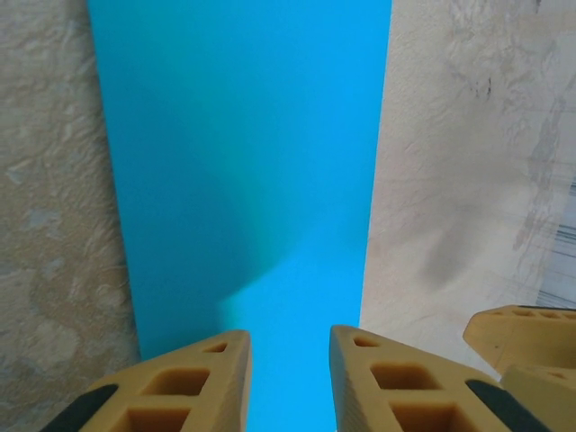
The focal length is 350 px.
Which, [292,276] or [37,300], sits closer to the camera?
[37,300]

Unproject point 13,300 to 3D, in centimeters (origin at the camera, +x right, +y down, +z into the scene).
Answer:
(-5.2, 1.7, 6.7)

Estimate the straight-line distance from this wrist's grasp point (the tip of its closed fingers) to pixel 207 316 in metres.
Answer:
0.024

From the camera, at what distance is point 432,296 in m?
0.220

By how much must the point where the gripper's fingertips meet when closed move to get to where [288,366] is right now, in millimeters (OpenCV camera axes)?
(1, 23, 37)

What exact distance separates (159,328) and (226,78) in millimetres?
64

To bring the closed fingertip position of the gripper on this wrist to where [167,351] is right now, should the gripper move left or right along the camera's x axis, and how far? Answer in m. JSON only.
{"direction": "left", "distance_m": 0.032}

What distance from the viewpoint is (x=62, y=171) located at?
0.067m

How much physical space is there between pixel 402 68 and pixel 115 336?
0.131 meters

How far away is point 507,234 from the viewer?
12.02 inches

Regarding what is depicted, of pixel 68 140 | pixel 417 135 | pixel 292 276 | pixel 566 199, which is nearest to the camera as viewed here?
pixel 68 140

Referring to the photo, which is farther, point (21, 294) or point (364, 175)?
point (364, 175)

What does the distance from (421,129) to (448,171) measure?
43 millimetres

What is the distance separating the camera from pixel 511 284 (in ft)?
1.241

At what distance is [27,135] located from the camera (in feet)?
0.202

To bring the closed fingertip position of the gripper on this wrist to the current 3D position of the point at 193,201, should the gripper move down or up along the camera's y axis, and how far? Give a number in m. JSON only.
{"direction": "up", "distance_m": 0.037}

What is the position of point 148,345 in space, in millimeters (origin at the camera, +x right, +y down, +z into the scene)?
(-34, 33, 88)

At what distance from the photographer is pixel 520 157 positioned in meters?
0.272

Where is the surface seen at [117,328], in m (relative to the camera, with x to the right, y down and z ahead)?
(-0.040, 0.027, 0.083)

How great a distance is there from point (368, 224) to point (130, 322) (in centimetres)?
9.5

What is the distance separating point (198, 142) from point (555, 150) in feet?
1.318

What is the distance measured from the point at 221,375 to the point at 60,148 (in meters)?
0.053

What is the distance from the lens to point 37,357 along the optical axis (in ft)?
0.237

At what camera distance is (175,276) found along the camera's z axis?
0.290 ft

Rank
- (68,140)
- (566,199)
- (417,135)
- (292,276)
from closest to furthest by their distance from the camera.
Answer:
(68,140) < (292,276) < (417,135) < (566,199)

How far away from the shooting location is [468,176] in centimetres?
20.9
